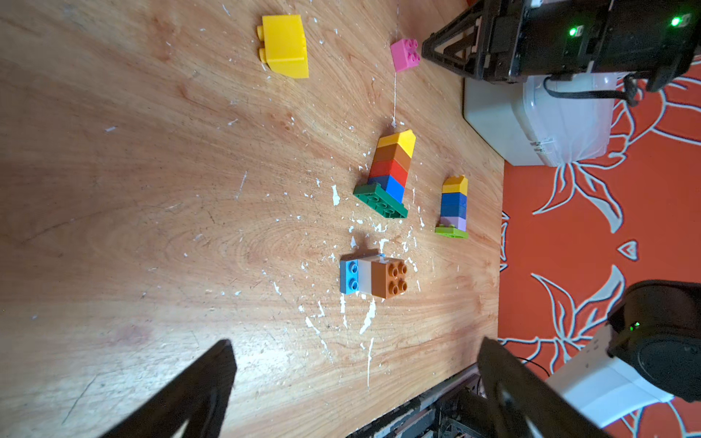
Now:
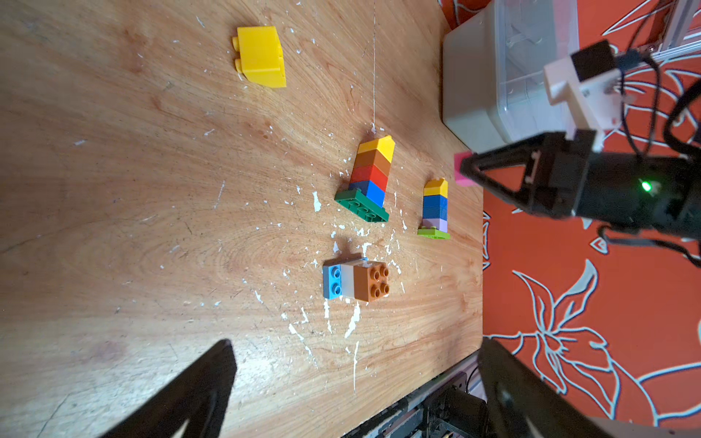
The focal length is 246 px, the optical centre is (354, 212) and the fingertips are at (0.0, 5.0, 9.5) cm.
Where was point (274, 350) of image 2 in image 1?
[291, 342]
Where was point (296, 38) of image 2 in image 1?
[319, 28]
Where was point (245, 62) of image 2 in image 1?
[269, 52]
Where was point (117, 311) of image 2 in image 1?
[142, 296]
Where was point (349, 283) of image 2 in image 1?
[366, 279]
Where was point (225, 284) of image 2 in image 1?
[245, 275]
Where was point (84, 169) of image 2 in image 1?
[114, 155]
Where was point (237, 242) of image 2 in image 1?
[257, 233]
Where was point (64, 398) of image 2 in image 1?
[93, 378]
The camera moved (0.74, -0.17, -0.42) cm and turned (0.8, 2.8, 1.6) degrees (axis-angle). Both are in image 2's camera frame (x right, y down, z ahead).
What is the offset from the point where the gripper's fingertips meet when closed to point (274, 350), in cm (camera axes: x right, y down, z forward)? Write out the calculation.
Same point in image 1: (291, 342)
Lens distortion: small
Corrected for the turn = (291, 342) rotated by (-0.8, -2.8, -1.6) degrees = (281, 350)
Disparity in x = 281 − 274 = 7 px, too small to triangulate
Estimated depth ≈ 21.3 cm
Right of the camera ≈ -6.9 cm
Down from the camera ≈ 11.2 cm
Offset = (right, down, depth) − fingertips = (-6.9, 11.2, 21.3) − (0.0, 5.0, 9.5) = (-6.9, 6.2, 11.8) cm
Between the fingers? no
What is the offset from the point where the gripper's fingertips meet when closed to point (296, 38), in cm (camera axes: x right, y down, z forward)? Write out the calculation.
Same point in image 1: (319, 28)
Lens distortion: small
Corrected for the turn = (319, 28) rotated by (-0.8, -2.8, -1.6) degrees = (302, 33)
Disparity in x = 302 − 296 = 6 px, too small to triangulate
Estimated depth ≈ 24.5 cm
Right of the camera ≈ -5.8 cm
Down from the camera ≈ -16.3 cm
Offset = (right, down, depth) − fingertips = (-5.8, -16.3, 24.5) − (0.0, 5.0, 9.5) = (-5.8, -21.3, 15.0) cm
Between the fingers? no
